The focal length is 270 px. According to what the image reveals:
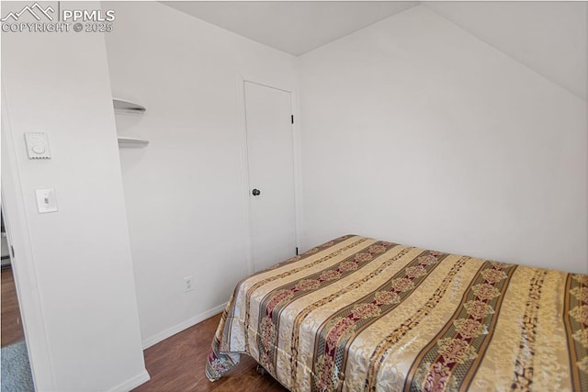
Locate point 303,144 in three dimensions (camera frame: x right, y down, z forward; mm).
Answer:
(110, -586, 3047)

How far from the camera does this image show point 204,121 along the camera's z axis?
2.24m

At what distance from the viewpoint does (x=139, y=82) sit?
6.12ft

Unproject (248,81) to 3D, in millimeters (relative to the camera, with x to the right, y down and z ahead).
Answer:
(-428, -1080, 2516)

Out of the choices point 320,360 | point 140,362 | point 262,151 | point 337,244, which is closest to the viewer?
point 320,360

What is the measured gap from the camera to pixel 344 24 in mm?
2312

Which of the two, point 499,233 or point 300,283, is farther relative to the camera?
point 499,233

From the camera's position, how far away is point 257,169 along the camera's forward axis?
2666mm

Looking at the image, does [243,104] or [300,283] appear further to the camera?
[243,104]

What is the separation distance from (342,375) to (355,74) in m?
2.37

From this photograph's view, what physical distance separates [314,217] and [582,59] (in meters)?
2.30

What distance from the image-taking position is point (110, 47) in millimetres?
1732

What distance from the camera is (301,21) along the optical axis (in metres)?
2.23

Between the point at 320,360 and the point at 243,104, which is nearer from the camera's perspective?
the point at 320,360

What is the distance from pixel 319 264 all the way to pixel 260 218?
106 cm

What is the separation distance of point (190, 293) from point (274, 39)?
94.6 inches

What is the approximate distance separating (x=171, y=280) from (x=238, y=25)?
217 cm

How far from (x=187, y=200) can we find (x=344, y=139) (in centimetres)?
157

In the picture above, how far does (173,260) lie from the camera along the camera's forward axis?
83.2 inches

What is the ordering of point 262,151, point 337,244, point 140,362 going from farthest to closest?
point 262,151 > point 337,244 > point 140,362

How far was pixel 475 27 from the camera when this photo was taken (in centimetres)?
164

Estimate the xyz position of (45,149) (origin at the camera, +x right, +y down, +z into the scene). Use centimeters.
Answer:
(-118, -22, 127)

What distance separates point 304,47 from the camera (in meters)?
2.72
